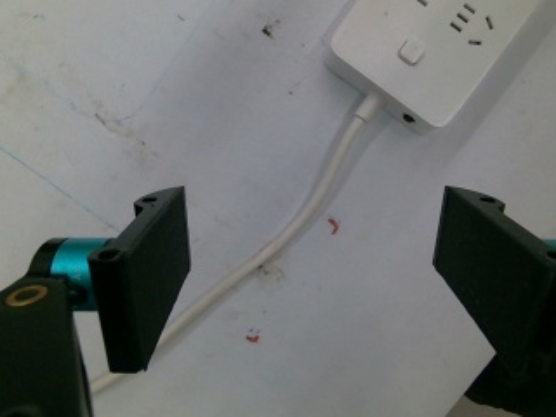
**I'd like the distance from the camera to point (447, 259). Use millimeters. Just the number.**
117

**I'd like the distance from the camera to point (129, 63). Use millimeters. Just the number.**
251

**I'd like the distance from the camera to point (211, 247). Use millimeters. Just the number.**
260

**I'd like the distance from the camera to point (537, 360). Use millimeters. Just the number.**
76

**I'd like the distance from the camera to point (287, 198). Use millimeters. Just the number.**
255

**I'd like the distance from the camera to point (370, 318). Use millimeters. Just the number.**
261

